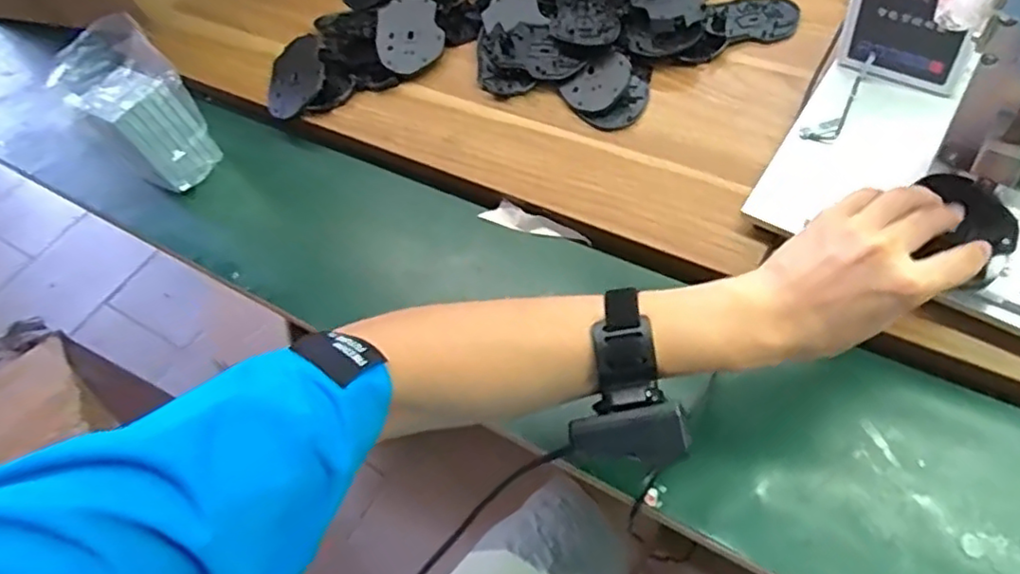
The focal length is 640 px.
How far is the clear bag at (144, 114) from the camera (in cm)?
63.5
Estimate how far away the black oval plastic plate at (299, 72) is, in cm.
71.3
